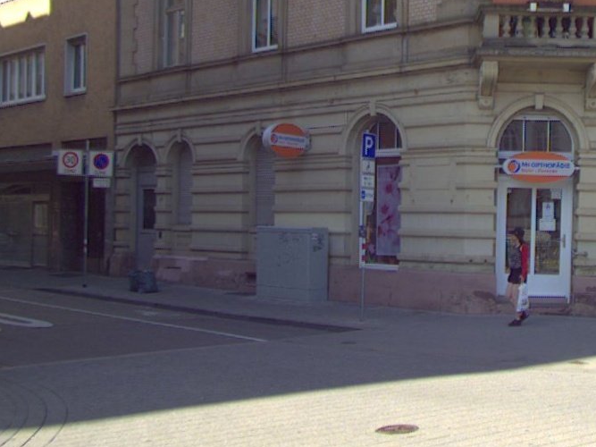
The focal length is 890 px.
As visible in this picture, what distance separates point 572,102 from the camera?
15.8 m

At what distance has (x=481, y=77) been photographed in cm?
1588

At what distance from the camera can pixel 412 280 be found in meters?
16.8

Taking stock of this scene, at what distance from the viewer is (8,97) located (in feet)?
97.0

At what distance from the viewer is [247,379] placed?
931cm

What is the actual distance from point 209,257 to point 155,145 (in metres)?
3.52

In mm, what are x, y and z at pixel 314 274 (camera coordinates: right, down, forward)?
(345, 1005, 18098)

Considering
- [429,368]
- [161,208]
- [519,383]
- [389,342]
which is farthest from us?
[161,208]

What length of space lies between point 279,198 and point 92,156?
16.7 feet

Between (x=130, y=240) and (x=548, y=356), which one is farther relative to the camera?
(x=130, y=240)

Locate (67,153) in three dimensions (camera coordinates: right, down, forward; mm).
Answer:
(-5485, -1625, 22016)

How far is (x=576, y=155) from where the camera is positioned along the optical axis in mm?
15969

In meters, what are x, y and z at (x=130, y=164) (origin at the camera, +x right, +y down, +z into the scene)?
(-4.43, -1.50, 24.39)

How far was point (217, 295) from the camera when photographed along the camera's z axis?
63.8 feet

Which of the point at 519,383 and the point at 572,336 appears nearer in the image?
the point at 519,383

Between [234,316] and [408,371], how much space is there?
7537 mm

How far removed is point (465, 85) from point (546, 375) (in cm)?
766

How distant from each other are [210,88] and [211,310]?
19.7 ft

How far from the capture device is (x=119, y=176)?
2449 cm

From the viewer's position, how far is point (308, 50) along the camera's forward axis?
19173mm

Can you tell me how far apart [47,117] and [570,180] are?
55.2 ft

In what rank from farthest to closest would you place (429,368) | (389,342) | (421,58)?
(421,58) > (389,342) > (429,368)
